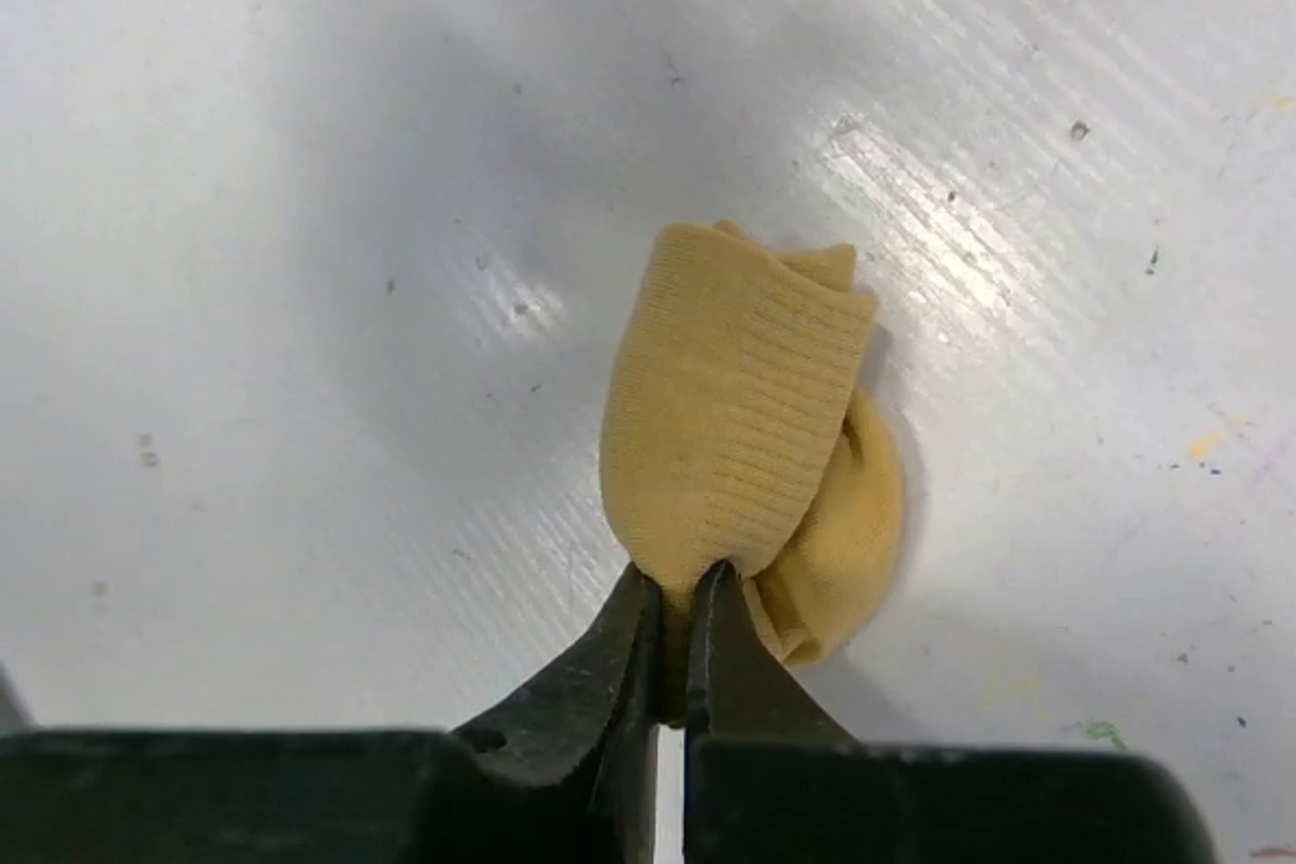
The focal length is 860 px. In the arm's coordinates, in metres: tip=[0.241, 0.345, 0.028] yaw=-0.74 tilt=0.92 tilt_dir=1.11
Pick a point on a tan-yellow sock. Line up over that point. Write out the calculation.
Tan-yellow sock: pixel (748, 453)
Going straight down, the gripper lands at: (719, 571)
Error right in the image ≈ 0.014 m
Error up in the image ≈ 0.023 m
Image right, in the arm's axes = (cos(yaw), sin(yaw)) = (cos(-0.74), sin(-0.74)) = (0.738, -0.674)
Image up, in the arm's axes = (-sin(yaw), cos(yaw)) = (0.674, 0.738)
Move = error right × image right + error up × image up = 0.014 × (0.738, -0.674) + 0.023 × (0.674, 0.738) = (0.026, 0.008) m
Target = tip + move = (0.241, 0.345) + (0.026, 0.008) = (0.267, 0.353) m
Distance to move = √(0.026² + 0.008²) = 0.027 m
Already lined up (within 0.02 m)? 0.027 ≥ 0.02, so no
